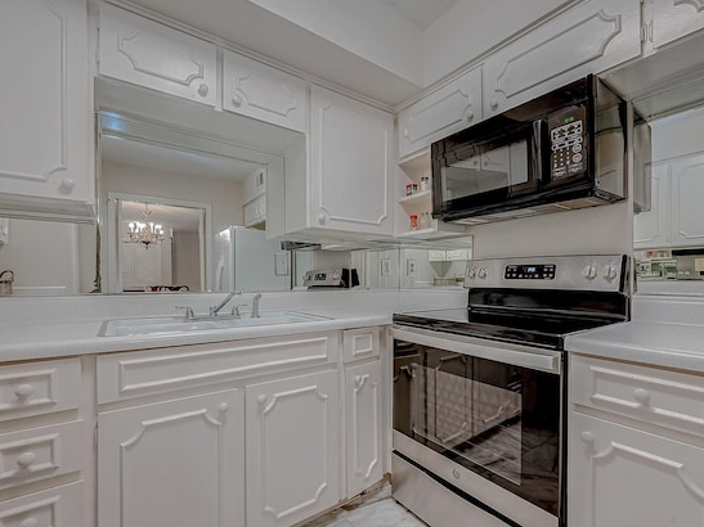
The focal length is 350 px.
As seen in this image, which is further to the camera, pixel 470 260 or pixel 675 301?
pixel 470 260

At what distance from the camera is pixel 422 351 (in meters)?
1.53

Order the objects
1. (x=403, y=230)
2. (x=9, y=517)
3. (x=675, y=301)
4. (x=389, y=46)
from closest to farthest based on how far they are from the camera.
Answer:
(x=9, y=517)
(x=675, y=301)
(x=389, y=46)
(x=403, y=230)

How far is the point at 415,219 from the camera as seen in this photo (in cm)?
219

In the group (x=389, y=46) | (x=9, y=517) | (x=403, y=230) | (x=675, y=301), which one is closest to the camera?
(x=9, y=517)

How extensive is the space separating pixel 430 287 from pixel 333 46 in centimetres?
143

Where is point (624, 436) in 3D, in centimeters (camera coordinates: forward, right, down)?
(94, 75, 47)

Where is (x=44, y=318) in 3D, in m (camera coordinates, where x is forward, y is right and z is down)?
(1.39, -1.17, 0.21)

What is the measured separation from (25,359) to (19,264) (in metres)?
0.65

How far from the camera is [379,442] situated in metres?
1.71

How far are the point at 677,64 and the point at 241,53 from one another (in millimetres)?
1701

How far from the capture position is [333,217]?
190 cm

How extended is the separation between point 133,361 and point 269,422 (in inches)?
21.0

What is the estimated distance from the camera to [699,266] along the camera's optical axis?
50.2 inches

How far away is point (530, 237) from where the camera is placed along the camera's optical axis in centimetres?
170

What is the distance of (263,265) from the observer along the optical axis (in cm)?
196

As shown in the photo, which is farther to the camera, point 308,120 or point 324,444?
point 308,120

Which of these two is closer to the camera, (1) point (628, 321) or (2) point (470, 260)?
(1) point (628, 321)

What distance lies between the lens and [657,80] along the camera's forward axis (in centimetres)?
128

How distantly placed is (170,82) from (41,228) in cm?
77

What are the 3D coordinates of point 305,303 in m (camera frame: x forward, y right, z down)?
(2.03, -0.26, 0.23)

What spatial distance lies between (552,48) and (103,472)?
2.15 m

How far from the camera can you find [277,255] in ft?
6.63
